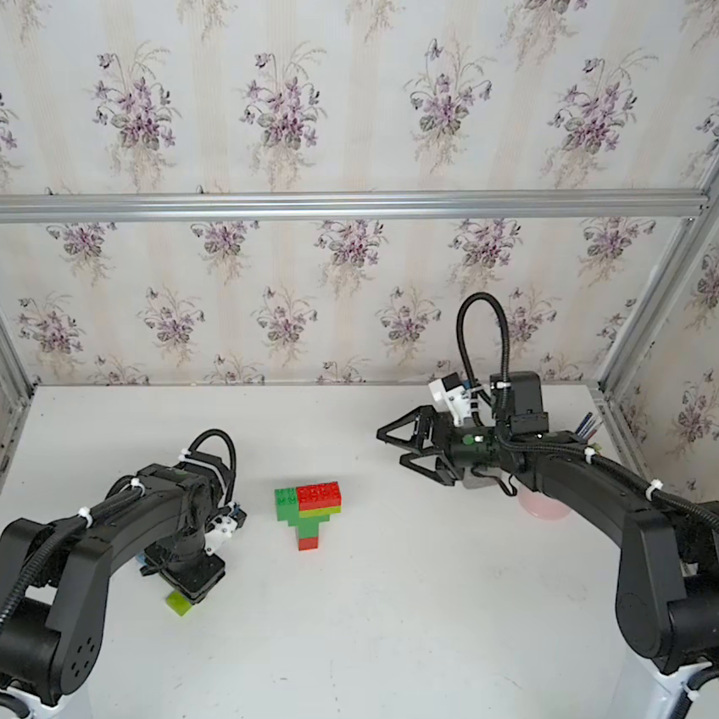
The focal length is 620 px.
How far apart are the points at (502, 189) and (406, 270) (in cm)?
19.7
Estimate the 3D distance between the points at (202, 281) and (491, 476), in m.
0.60
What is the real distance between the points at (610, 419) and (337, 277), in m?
0.61
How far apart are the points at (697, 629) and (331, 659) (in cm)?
48.6
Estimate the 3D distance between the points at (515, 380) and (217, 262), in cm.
55.8
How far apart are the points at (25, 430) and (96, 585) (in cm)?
75.4
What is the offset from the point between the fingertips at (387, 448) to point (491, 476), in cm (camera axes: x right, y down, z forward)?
12.2, 3.7, -10.2
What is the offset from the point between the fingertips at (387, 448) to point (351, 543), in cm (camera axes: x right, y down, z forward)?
-4.8, 15.4, 7.6
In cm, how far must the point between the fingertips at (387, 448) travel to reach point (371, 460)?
18.8
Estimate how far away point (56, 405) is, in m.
1.20
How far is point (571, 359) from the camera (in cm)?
124.1
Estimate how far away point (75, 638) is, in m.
0.50
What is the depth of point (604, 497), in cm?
60.2
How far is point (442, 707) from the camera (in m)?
0.84
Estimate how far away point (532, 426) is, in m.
0.78
